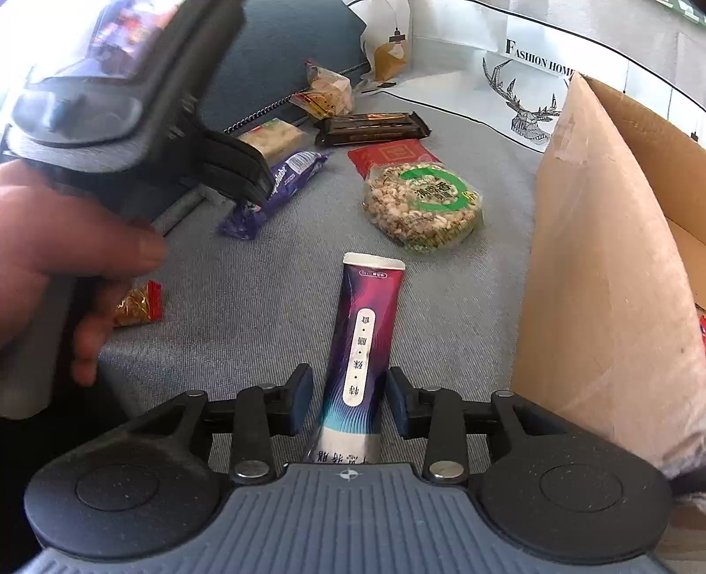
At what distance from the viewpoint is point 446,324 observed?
193mm

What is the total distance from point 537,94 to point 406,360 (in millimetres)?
515

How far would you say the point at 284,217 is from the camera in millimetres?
248

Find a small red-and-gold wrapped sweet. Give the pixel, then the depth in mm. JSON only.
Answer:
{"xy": [139, 304], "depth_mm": 179}

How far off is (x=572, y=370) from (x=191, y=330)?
201 mm

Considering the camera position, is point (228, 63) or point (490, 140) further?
point (490, 140)

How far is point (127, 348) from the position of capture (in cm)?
17.7

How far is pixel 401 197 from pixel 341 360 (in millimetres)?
127

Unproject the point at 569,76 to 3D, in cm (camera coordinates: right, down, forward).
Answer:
(36.3, -36.3, 36.0)

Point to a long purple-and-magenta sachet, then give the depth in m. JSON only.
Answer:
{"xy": [366, 335], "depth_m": 0.175}

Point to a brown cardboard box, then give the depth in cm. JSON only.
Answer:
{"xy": [605, 274], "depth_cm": 9.7}

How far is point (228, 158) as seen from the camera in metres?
0.16

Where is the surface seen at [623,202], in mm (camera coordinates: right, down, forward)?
(105, -36, 90)

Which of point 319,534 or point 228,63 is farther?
point 228,63

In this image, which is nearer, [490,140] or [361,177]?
[361,177]

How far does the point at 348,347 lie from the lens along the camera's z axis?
6.73 inches

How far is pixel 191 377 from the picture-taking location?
0.17m

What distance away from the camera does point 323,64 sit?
35.2 cm

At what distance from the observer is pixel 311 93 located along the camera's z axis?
12.62 inches

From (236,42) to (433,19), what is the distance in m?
0.36
